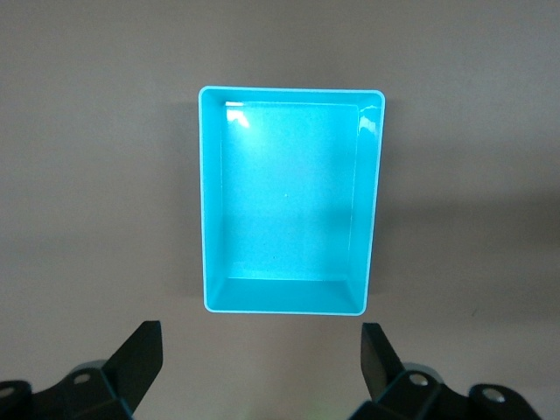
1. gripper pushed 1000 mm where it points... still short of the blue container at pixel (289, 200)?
no
